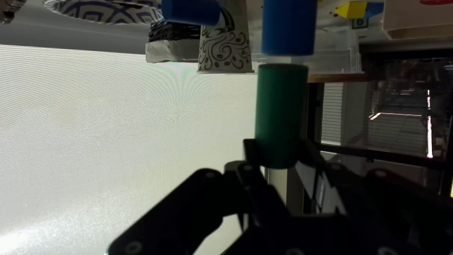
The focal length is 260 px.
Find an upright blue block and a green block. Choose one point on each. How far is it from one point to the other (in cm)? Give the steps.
Upright blue block: pixel (290, 28), depth ≈ 13.3 cm
Green block: pixel (281, 113), depth ≈ 14.3 cm
Offset in the image plane ≈ 4.3 cm
Depth offset = 14.3 - 13.3 = 1.0 cm
Straight-line distance = √(offset in the image plane² + depth offset²) = √(4.3² + 1.0²) = 4.4 cm
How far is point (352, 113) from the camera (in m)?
1.35
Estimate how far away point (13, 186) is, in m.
0.53
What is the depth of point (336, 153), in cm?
139.0
